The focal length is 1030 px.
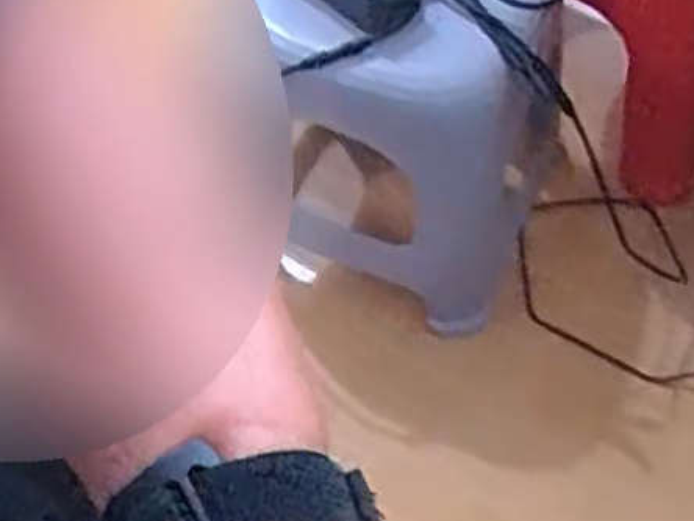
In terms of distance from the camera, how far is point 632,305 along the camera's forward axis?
1.090 meters

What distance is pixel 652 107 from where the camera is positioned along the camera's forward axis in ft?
3.761

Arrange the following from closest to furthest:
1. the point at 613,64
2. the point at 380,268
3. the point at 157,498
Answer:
the point at 157,498, the point at 380,268, the point at 613,64

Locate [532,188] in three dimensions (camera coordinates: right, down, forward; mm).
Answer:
(209, -81, 1173)

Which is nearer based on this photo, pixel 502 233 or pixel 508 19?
pixel 508 19

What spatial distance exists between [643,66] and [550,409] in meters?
0.374

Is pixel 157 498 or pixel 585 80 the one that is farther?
pixel 585 80

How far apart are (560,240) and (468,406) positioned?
216 millimetres

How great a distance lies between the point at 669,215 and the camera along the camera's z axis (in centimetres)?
124.3

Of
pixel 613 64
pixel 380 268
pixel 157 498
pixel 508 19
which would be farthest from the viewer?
pixel 613 64

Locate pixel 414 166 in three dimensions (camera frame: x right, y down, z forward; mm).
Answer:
(61, -84, 929)

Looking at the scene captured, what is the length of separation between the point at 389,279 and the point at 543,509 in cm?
26.7

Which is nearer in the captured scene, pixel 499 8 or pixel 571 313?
pixel 499 8

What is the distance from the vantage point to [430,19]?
36.83 inches

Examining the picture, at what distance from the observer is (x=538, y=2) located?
0.947 metres

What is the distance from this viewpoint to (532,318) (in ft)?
3.648

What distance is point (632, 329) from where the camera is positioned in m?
1.085

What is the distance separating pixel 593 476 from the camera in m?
1.009

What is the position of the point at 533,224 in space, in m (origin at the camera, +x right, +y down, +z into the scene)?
(0.207, -0.040, 1.149)

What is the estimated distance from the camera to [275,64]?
0.956 meters

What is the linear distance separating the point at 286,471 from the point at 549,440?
81.8 centimetres

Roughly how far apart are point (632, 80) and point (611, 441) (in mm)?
392

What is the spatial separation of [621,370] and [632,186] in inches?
11.36
